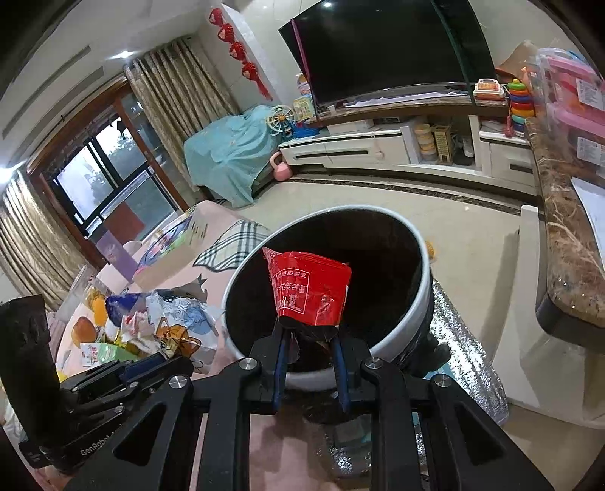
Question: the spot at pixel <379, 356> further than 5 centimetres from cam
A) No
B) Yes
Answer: B

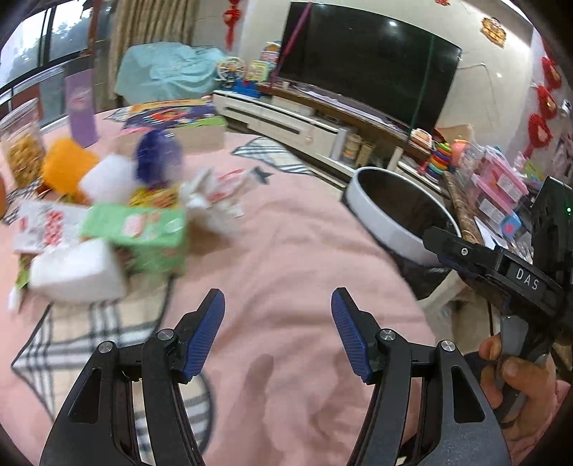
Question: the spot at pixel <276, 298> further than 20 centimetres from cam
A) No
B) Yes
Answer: A

